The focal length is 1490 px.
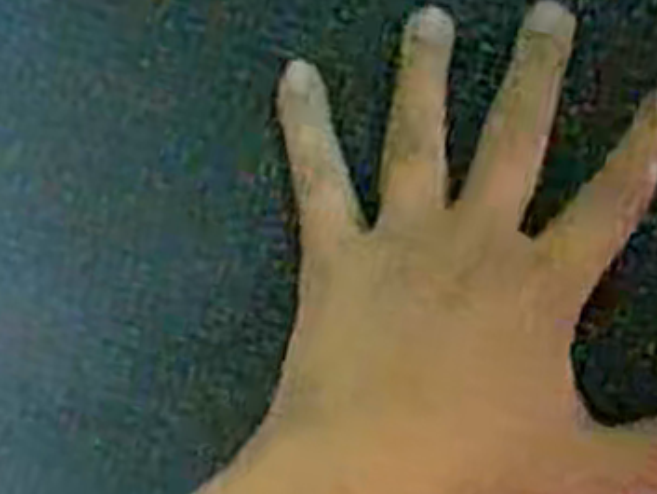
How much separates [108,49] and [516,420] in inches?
7.63

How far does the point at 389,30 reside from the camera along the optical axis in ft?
1.62

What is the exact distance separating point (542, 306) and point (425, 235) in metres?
0.04

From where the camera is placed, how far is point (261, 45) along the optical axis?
1.650ft

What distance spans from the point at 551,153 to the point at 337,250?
0.08 meters

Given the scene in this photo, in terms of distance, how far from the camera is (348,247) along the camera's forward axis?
450mm

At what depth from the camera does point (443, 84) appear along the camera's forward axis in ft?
1.58

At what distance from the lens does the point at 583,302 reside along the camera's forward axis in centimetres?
45.2

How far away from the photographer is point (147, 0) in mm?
518

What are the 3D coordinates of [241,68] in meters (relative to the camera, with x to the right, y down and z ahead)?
(-0.029, -0.060, 0.505)

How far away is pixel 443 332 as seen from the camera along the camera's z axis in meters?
0.43

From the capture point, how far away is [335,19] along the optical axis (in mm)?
501

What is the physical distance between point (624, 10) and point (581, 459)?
0.503 feet

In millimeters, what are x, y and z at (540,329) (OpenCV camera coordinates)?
(64, 25, 444)

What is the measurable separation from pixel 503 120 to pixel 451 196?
1.32 inches

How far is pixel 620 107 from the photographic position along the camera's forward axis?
480 millimetres

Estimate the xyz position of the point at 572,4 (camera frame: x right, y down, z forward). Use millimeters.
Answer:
(80, -80, 491)

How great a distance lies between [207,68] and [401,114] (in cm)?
7.3
